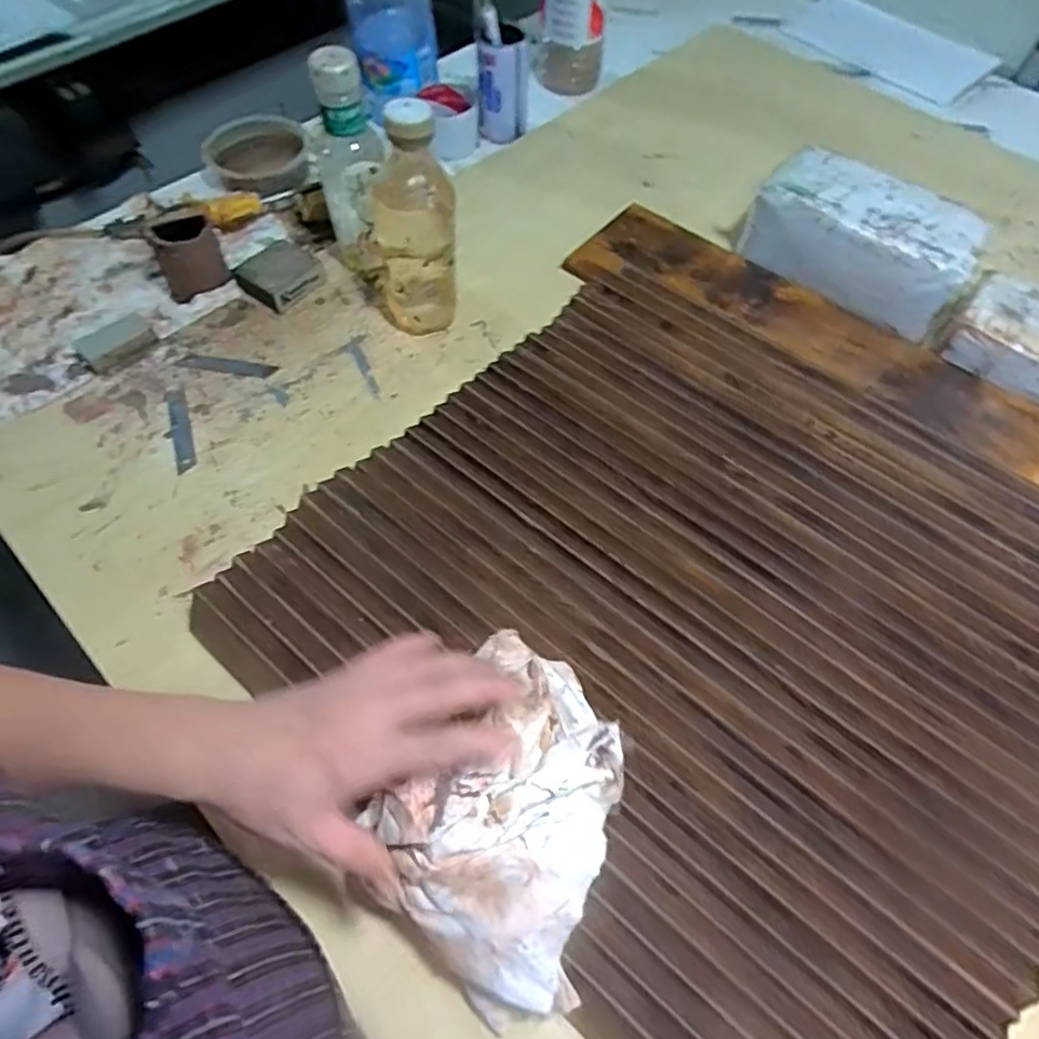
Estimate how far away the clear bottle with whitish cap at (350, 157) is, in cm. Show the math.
Endpoints: (340, 45), (360, 271)
True size ≈ 22.0 cm
Apparent size = √((360 - 340)² + (271 - 45)²) = 227 px
Focal length ≈ 670 px
Depth = focal length · true size / apparent size = 670 · 22.0 / 227 = 64.9 cm
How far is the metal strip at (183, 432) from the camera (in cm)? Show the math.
Endpoints: (173, 390), (185, 472)
True size ≈ 7.6 cm
Apparent size = √((185 - 173)² + (472 - 390)²) = 83 px
Depth = focal length · true size / apparent size = 670 · 7.6 / 83 = 61.3 cm
